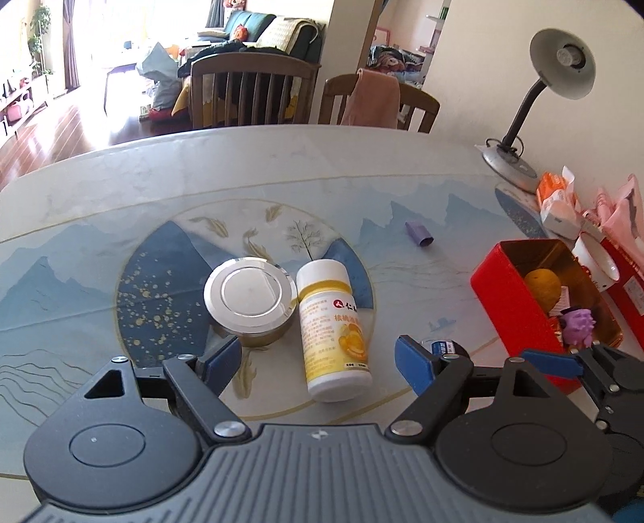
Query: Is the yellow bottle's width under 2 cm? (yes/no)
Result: No
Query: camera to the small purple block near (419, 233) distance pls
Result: 34.2 cm or so.
